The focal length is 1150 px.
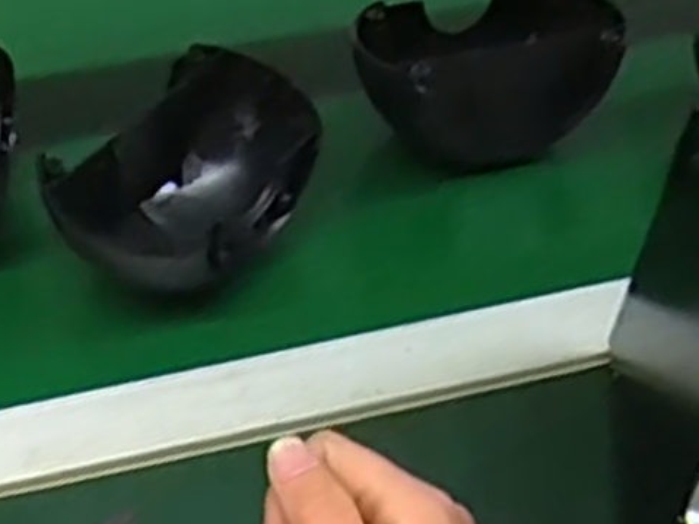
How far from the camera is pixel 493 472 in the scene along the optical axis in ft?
1.570

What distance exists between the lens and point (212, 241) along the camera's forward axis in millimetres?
498

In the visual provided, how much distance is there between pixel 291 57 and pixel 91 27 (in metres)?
0.550

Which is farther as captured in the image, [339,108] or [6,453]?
[339,108]

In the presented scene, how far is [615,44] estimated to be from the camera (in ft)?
1.919

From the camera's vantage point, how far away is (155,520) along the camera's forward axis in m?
0.450

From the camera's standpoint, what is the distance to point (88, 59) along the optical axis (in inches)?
43.68

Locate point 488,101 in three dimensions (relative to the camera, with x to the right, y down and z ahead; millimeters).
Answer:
(65, -76, 562)

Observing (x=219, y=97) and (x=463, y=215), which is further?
(x=463, y=215)

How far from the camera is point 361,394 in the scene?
50.9cm

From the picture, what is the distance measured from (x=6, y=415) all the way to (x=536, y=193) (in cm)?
30.9

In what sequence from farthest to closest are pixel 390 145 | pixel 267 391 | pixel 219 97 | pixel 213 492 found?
pixel 390 145 → pixel 219 97 → pixel 267 391 → pixel 213 492

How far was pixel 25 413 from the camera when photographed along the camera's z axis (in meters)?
0.481

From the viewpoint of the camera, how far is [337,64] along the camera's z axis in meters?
0.599

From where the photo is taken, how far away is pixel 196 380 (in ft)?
1.634

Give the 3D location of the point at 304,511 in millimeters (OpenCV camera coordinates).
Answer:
(-14, 80, 366)

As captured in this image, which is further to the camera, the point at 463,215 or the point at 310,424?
the point at 463,215

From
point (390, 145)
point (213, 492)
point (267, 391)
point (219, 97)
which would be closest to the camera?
point (213, 492)

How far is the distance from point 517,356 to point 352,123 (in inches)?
6.34

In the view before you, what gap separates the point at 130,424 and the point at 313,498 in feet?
0.456

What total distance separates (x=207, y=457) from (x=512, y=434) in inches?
5.01

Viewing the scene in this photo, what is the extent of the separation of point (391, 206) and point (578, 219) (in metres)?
0.102

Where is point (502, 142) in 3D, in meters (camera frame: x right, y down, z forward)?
(0.075, -0.059, 0.585)
